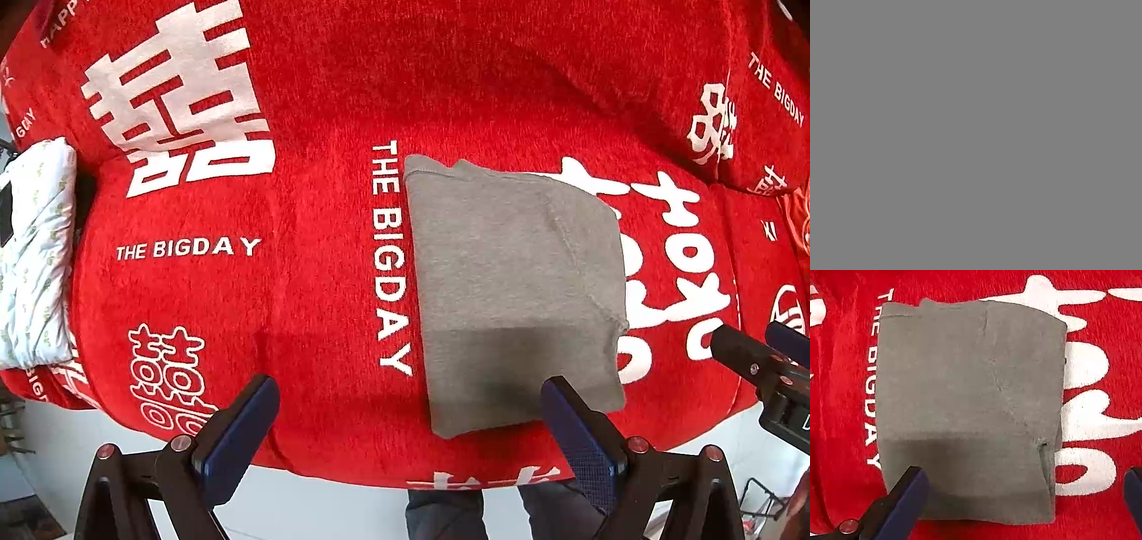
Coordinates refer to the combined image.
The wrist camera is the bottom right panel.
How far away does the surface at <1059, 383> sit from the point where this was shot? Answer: I'd estimate 29cm.
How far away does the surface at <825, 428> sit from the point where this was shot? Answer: I'd estimate 43cm.
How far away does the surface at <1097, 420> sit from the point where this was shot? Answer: I'd estimate 31cm.
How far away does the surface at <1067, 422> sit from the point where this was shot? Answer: I'd estimate 32cm.
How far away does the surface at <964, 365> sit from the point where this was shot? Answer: I'd estimate 32cm.
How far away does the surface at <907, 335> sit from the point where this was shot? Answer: I'd estimate 35cm.
